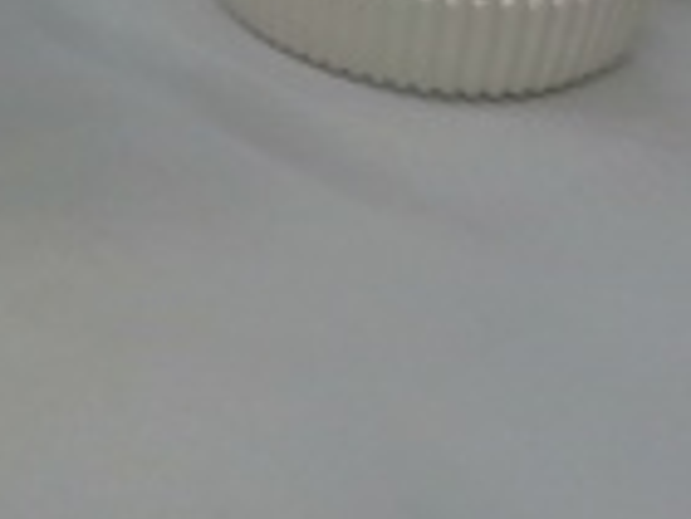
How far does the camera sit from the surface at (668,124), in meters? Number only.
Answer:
0.334
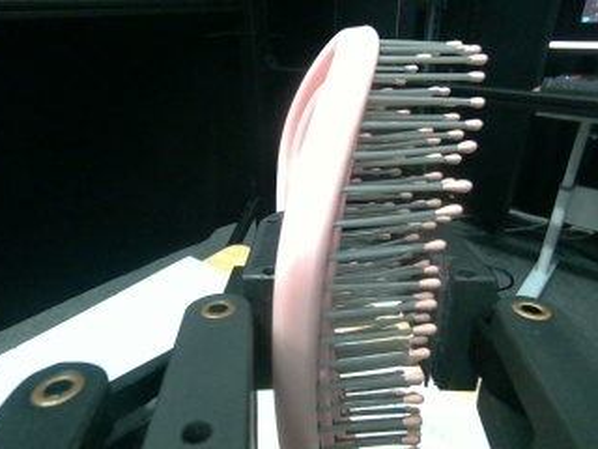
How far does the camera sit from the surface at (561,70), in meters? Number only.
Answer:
1.335
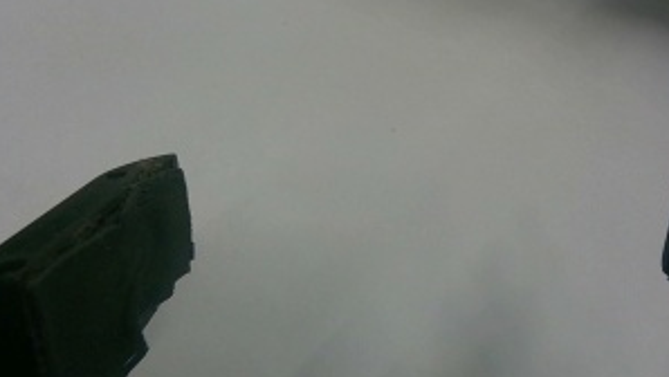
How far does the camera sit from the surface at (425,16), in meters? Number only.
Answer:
0.258
